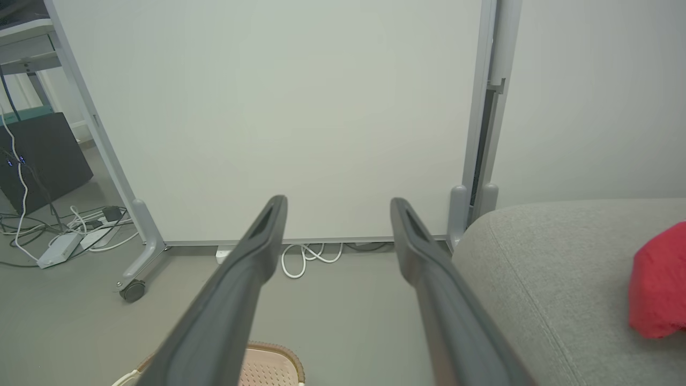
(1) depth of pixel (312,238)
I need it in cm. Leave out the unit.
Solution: 80.7
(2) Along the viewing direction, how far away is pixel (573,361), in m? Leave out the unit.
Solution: 0.203
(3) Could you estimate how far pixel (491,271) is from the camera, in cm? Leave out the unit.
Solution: 33.0
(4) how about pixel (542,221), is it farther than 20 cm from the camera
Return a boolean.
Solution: True
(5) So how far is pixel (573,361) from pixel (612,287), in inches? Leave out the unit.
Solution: 3.5
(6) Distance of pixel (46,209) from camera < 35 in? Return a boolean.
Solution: False
